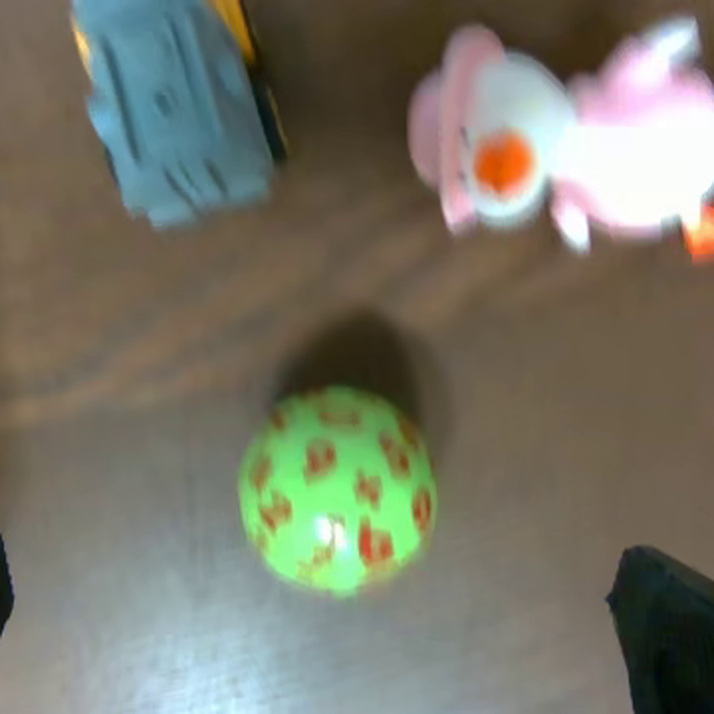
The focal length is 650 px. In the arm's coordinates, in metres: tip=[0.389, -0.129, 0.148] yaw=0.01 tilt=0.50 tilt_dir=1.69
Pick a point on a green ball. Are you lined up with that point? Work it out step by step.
Green ball: pixel (340, 502)
Spot straight below the gripper: (325, 497)
Gap right in the picture ≈ 0.004 m
Gap up in the picture ≈ -0.001 m
Picture right, in the arm's axes = (cos(yaw), sin(yaw)) = (cos(0.01), sin(0.01)) = (1.000, 0.010)
Picture up, in the arm's axes = (-sin(yaw), cos(yaw)) = (-0.010, 1.000)
Move = gap right × picture right + gap up × picture up = 0.004 × (1.000, 0.010) + (-0.001) × (-0.010, 1.000) = (0.004, -0.001) m
Target = tip + move = (0.389, -0.129) + (0.004, -0.001) = (0.393, -0.130) m
Length of the move = √(0.004² + (-0.001)²) = 0.004 m
Lined up (within 0.02 m)? 0.004 < 0.02, so yes
